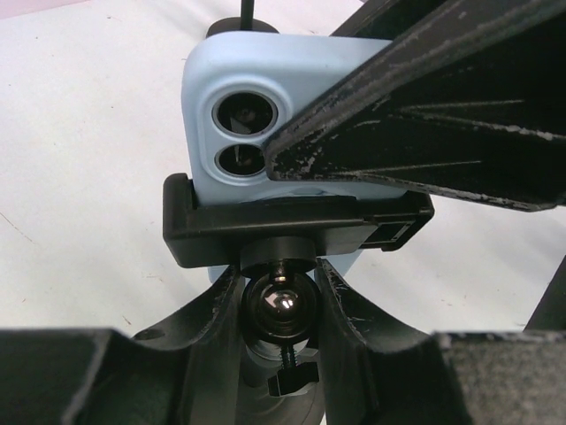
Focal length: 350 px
**Give me the range from the camera to point (520, 112). Report lengths in m. Number only.**
0.08

**Is it point (15, 207) or point (228, 179) that's closer to the camera?**
point (228, 179)

**What's the distance to point (493, 134) from the camera position in m? Number only.**
0.09

